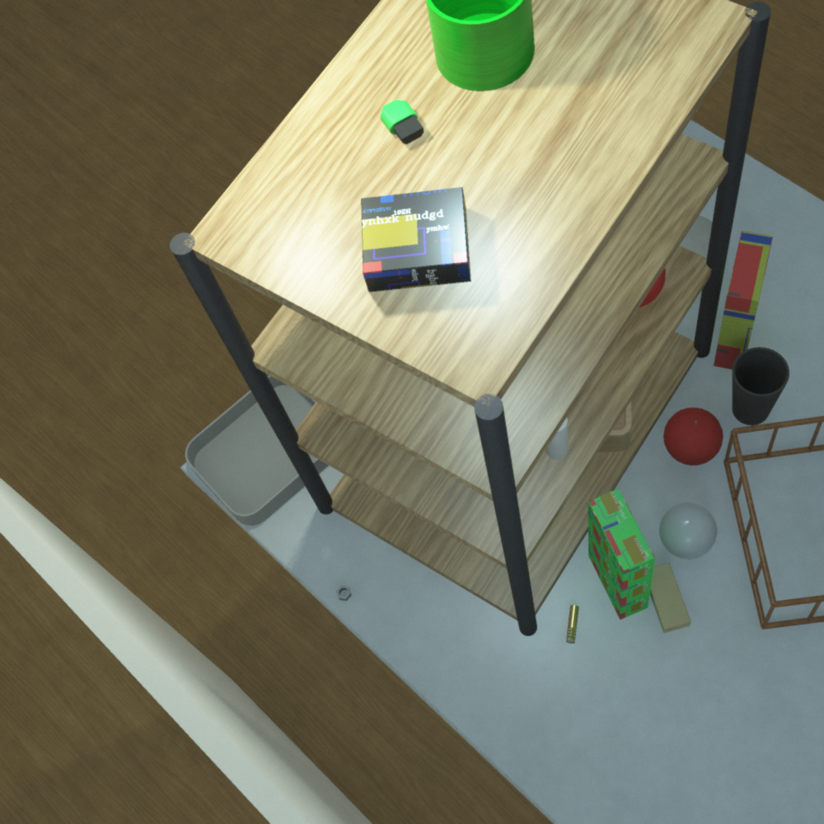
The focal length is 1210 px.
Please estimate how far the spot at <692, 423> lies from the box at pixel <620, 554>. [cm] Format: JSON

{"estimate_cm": 25}

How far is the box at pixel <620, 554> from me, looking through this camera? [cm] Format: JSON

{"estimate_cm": 127}

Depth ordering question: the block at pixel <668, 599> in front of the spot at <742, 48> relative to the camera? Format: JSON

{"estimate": false}

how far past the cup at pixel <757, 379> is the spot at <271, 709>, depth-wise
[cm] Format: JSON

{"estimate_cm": 67}

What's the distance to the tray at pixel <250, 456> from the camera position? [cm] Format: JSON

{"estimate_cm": 158}

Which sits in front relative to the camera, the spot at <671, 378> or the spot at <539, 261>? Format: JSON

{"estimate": "spot at <539, 261>"}

